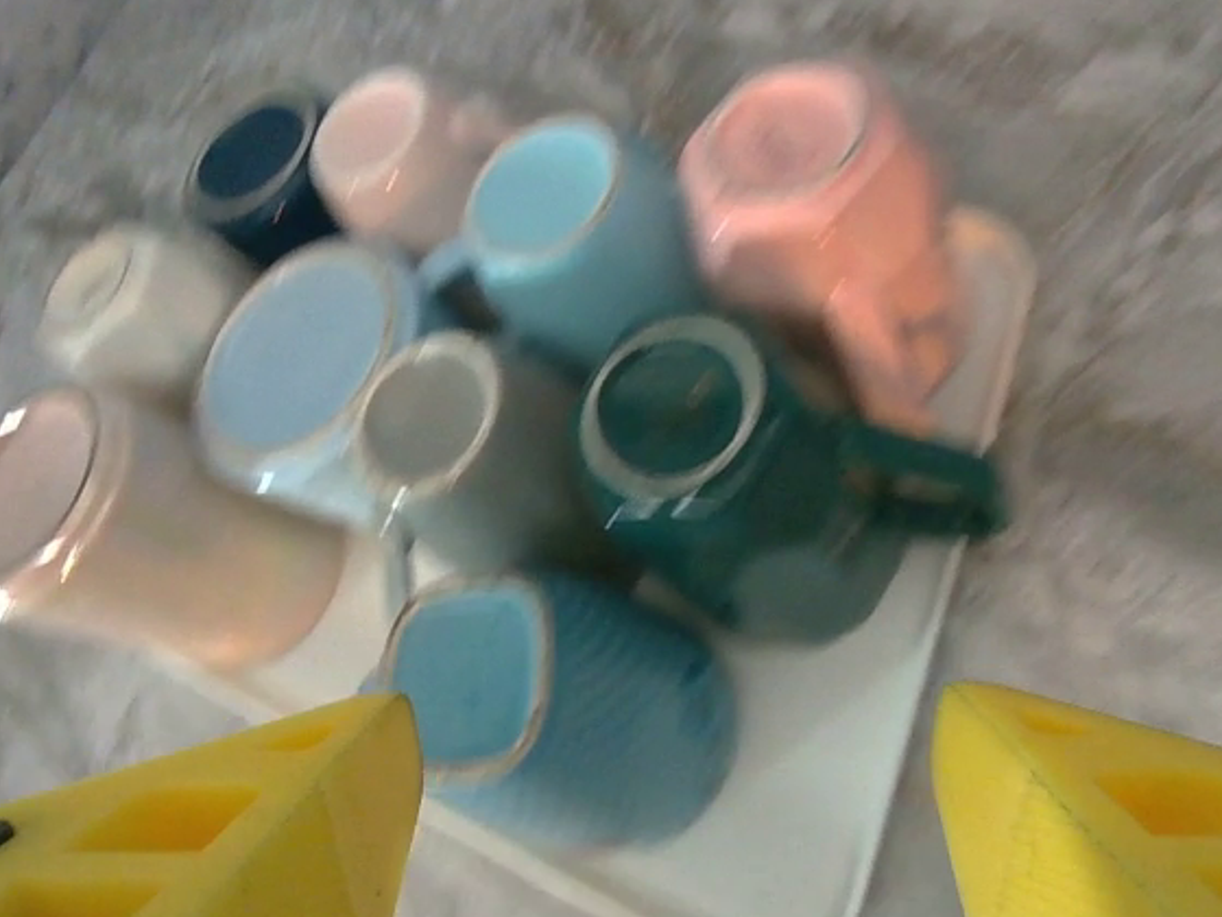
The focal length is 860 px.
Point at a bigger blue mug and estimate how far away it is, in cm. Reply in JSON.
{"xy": [572, 712], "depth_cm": 20.9}
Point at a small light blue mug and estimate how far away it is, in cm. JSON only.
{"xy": [302, 346], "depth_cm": 31.4}
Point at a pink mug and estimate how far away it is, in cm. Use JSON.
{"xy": [810, 186], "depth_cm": 22.6}
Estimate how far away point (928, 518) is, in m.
0.26
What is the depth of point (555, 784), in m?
0.21
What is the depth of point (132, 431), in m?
0.29
